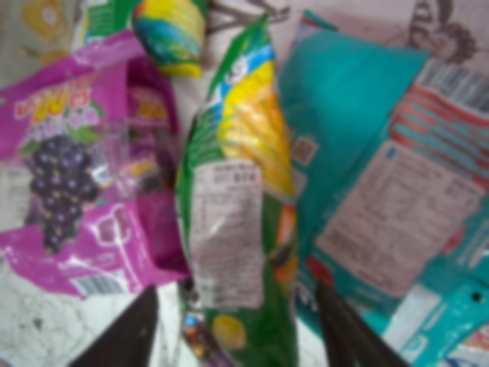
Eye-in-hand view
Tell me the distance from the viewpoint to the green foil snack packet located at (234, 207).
86 millimeters
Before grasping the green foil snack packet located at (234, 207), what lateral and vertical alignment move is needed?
right: 1 millimeter, up: 39 millimeters
